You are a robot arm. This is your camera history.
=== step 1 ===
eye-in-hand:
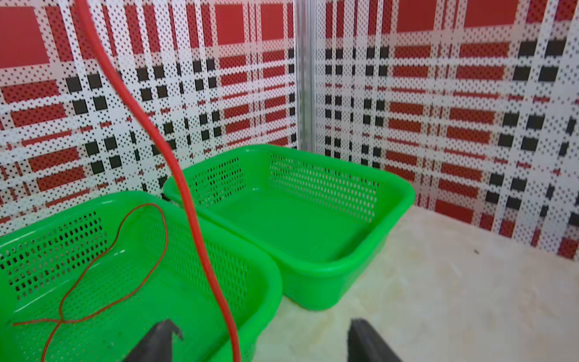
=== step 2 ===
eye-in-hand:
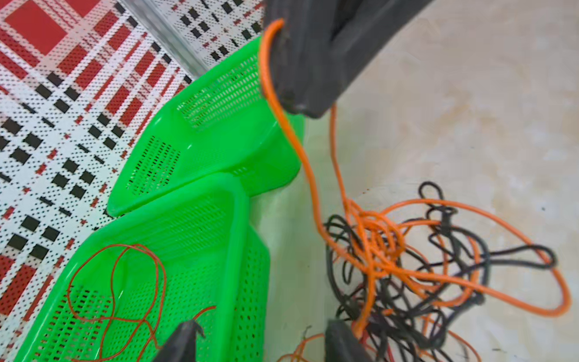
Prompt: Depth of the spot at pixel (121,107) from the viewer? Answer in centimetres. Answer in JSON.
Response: {"result_cm": 58.6}

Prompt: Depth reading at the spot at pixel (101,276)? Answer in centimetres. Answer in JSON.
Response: {"result_cm": 44.9}

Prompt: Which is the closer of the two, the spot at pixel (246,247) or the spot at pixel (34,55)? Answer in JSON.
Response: {"result": "spot at pixel (246,247)"}

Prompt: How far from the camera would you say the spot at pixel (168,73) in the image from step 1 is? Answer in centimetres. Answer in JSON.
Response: {"result_cm": 52.7}

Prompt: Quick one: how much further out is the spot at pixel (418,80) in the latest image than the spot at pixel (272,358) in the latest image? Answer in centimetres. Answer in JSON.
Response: {"result_cm": 8.9}

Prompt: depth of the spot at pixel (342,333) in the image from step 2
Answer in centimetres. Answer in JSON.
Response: {"result_cm": 8.8}

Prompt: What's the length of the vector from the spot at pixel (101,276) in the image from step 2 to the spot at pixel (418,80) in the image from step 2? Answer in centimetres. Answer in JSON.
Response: {"result_cm": 53.1}

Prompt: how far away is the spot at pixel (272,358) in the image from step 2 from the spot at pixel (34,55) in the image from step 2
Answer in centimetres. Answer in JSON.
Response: {"result_cm": 58.7}

